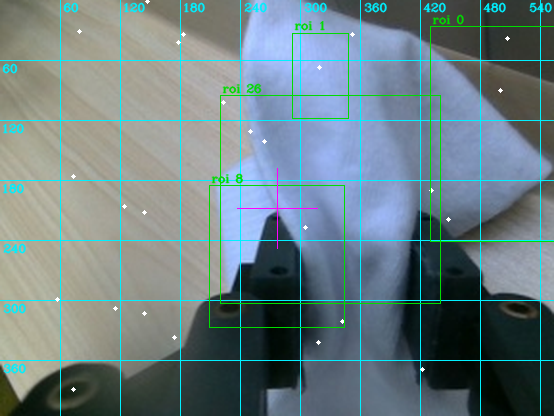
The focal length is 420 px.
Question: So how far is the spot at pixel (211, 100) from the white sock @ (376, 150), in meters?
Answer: 0.109 metres

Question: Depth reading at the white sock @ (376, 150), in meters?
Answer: 0.087 metres

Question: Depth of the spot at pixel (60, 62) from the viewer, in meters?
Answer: 0.242 metres

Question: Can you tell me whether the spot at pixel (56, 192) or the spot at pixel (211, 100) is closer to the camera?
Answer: The spot at pixel (211, 100)

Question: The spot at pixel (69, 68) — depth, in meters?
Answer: 0.236 metres

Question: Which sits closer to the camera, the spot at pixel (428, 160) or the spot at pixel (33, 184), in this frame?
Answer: The spot at pixel (428, 160)

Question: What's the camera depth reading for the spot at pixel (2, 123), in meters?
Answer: 0.248 metres

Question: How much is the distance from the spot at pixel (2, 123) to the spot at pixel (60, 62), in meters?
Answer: 0.048 metres

